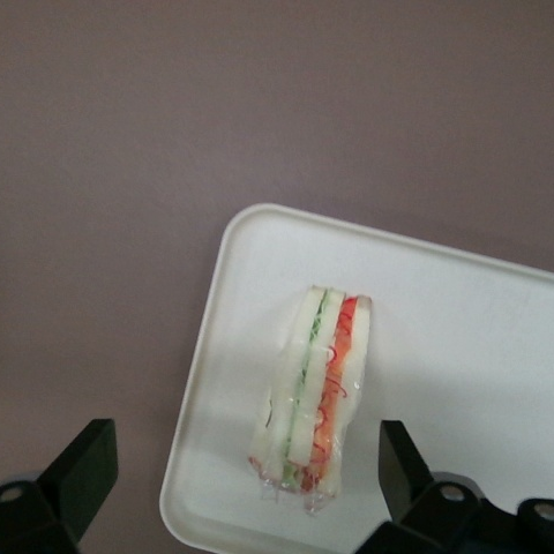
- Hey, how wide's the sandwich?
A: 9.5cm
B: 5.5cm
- B
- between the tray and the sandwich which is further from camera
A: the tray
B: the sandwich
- A
